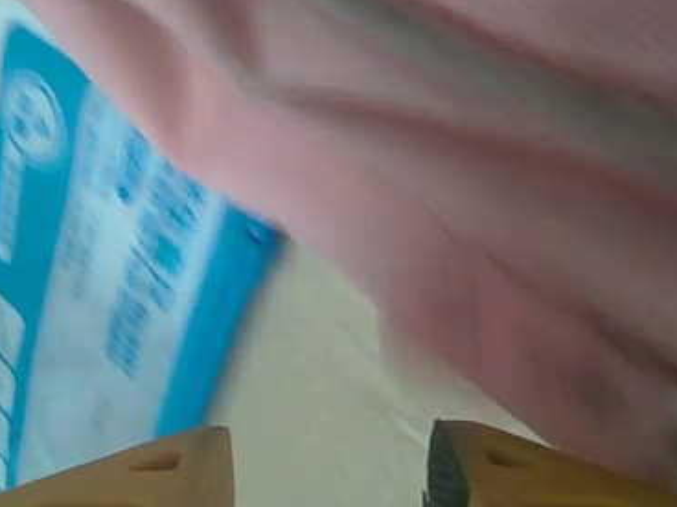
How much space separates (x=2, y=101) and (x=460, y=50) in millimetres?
128

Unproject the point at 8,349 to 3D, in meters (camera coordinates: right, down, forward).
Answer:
(-0.088, 0.026, 0.195)

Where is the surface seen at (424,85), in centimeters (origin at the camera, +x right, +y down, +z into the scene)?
(0.9, -1.7, 7.1)

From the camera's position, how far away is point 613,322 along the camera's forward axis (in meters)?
0.077

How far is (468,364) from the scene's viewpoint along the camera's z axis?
0.095 m

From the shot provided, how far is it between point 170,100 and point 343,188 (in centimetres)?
2.9

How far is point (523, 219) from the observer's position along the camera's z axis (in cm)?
7.6

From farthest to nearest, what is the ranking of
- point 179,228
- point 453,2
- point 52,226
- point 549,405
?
point 52,226 > point 179,228 > point 549,405 > point 453,2

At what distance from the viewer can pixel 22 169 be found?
0.536ft

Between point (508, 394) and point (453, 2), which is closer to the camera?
point (453, 2)

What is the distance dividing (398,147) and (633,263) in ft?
0.089

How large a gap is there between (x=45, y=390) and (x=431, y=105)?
0.157 meters

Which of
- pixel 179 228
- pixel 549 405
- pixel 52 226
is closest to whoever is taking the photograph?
pixel 549 405

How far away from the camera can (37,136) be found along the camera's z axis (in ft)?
0.513

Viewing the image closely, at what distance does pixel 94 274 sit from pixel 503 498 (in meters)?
0.116

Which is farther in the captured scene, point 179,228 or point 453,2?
point 179,228

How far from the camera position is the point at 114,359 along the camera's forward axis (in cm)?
17.1

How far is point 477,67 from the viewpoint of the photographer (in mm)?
66

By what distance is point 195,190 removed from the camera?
0.137 meters

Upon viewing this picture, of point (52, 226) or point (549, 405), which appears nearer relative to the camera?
point (549, 405)

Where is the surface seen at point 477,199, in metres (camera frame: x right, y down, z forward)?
(0.015, -0.006, 0.078)

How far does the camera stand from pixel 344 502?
0.511ft

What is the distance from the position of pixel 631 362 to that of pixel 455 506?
0.025m
